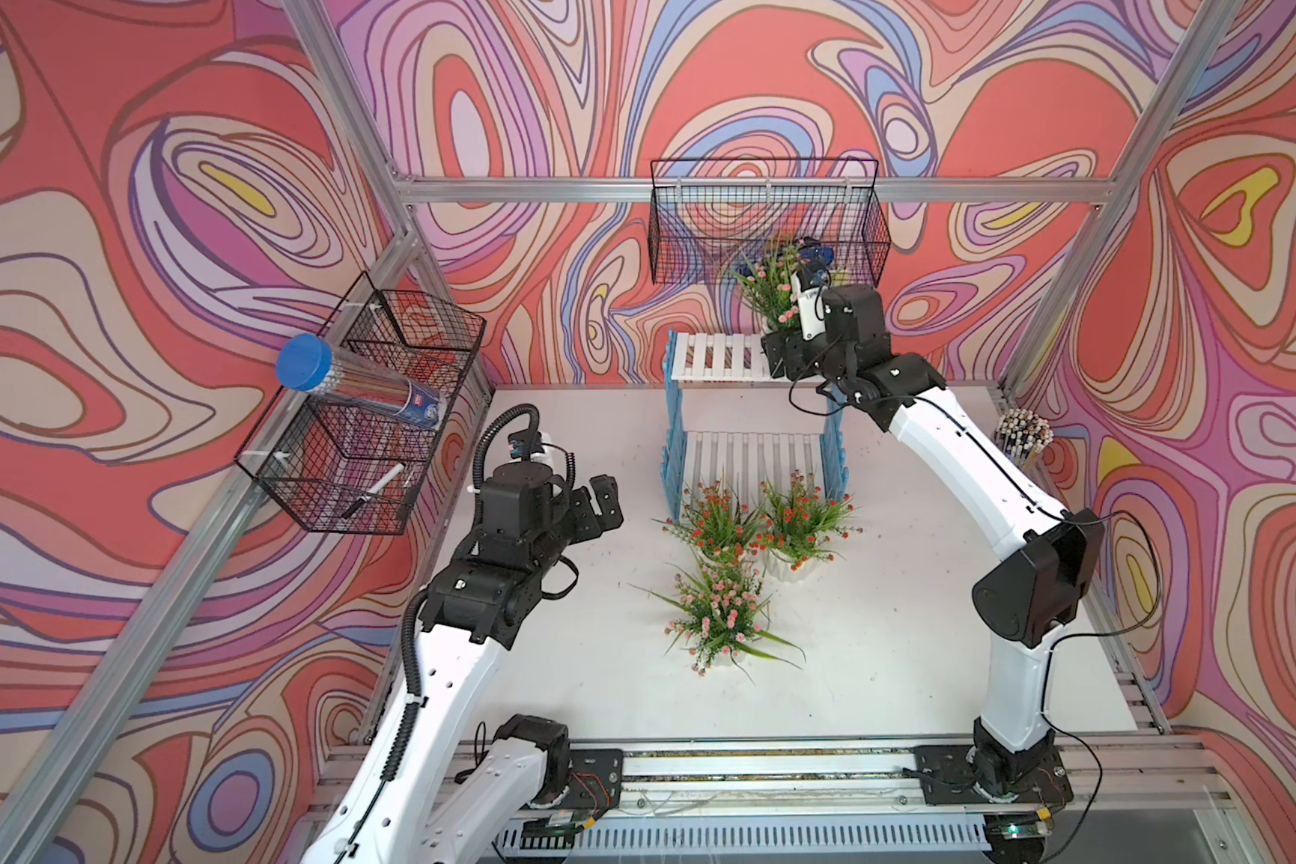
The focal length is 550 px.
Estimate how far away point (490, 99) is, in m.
0.824
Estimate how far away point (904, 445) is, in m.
0.595
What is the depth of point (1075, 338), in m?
1.048
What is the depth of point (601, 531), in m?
0.649
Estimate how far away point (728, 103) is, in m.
0.842
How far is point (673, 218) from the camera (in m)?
0.980
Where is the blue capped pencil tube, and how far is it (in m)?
(348, 379), 0.663 m
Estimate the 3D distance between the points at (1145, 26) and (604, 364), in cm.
104.8
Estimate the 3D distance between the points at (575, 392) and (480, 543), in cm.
77.0
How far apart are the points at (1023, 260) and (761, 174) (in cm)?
52.8
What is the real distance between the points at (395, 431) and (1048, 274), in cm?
115.0
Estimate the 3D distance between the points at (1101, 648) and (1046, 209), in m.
0.742
